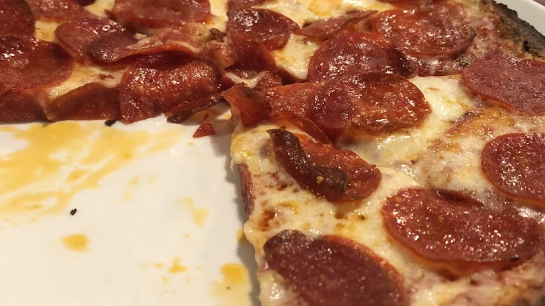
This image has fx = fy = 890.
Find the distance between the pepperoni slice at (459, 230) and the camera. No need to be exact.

24 cm

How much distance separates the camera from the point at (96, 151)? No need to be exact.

28 cm

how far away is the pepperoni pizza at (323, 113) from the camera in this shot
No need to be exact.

28 cm

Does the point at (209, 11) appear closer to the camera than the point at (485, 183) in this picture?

no

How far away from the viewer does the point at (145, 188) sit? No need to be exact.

27 cm

